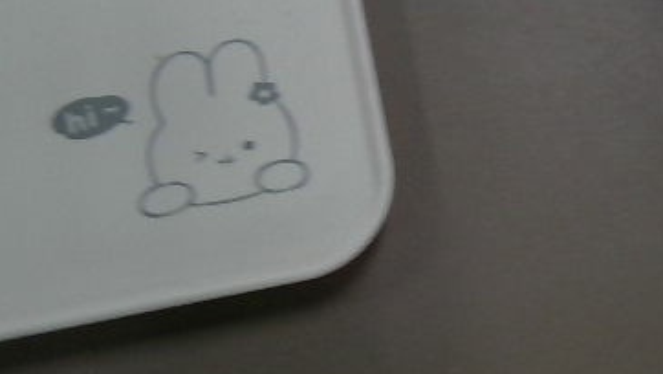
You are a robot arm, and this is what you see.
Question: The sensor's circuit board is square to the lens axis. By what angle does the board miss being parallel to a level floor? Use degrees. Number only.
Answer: 21

